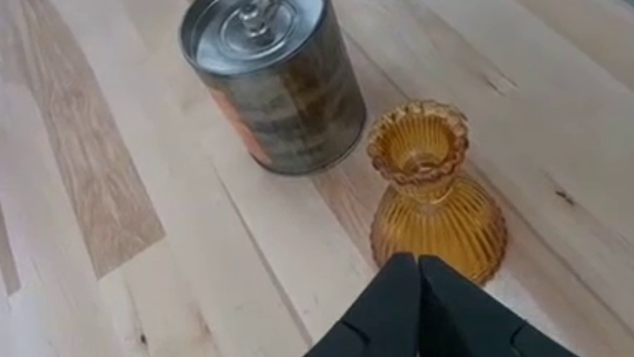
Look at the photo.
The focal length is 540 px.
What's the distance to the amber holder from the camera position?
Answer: 21.4 cm
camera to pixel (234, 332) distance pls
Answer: 27.9 cm
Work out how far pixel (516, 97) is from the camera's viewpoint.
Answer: 30.3 cm
